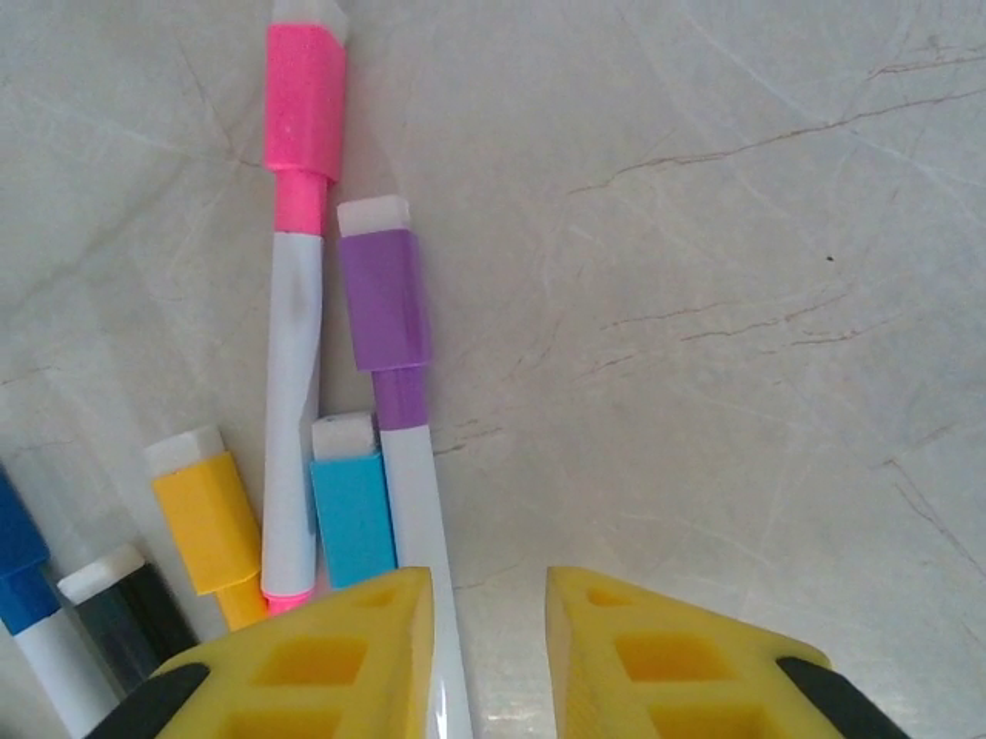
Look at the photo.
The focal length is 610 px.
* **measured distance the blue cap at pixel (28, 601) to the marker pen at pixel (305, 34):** 121 millimeters
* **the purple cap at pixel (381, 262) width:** 14 millimeters
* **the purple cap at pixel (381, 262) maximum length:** 34 millimeters
